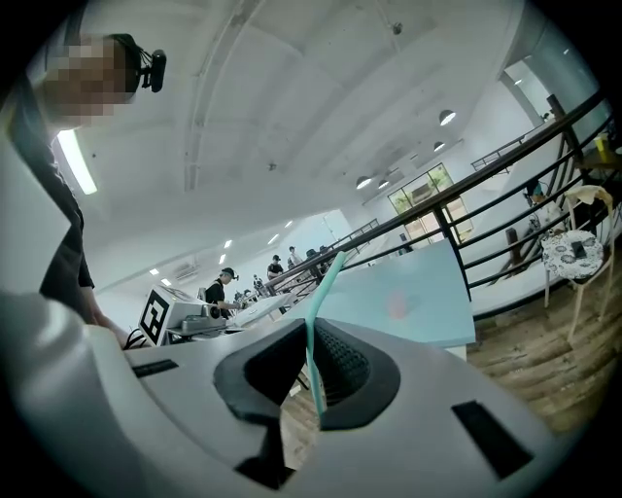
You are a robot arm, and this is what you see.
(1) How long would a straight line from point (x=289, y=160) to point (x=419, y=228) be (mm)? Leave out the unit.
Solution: 7324
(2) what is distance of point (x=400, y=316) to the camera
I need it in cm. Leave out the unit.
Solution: 44.4
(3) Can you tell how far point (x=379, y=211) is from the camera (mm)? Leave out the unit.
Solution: 6119
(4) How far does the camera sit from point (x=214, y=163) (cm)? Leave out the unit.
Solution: 237.3
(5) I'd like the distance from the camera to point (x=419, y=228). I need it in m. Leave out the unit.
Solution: 6.761
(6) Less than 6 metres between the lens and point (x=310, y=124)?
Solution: yep
